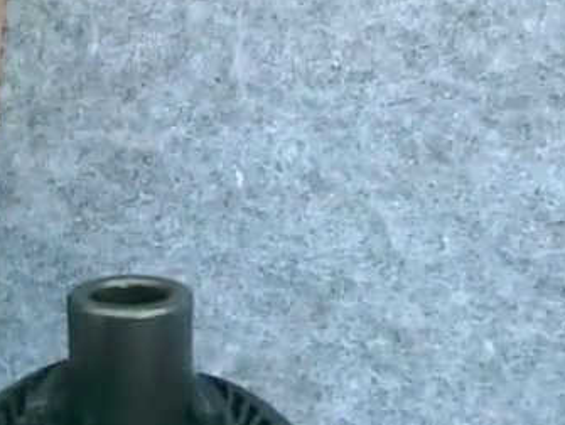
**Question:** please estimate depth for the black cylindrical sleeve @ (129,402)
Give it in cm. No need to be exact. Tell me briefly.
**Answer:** The black cylindrical sleeve @ (129,402) appears at a camera distance of 10 centimeters.

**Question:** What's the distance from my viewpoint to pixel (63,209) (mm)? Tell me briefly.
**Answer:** Pixel (63,209) appears at a camera distance of 165 millimeters.

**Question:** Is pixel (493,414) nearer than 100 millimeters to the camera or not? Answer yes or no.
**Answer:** no

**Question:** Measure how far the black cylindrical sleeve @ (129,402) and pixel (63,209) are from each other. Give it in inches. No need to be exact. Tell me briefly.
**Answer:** distance from the black cylindrical sleeve @ (129,402) to pixel (63,209) is roughly 3 inches

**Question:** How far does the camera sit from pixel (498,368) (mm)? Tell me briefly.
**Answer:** The estimated depth of pixel (498,368) from the camera is 159 millimeters.

